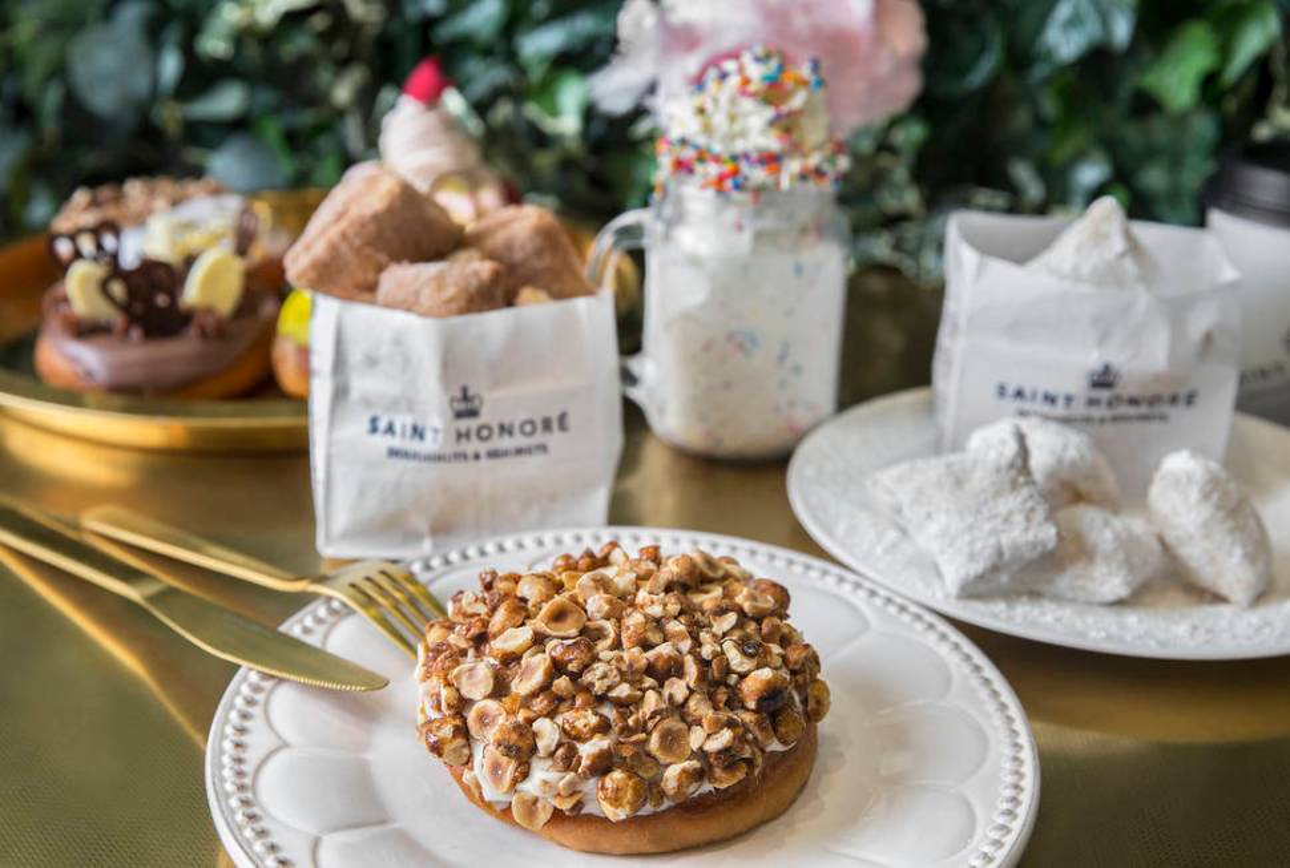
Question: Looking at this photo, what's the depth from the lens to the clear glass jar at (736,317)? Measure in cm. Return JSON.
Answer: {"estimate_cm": 73.8}

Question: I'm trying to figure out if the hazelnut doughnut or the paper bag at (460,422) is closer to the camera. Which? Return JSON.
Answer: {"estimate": "hazelnut doughnut"}

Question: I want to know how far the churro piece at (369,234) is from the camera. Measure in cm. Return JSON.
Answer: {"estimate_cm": 69.2}

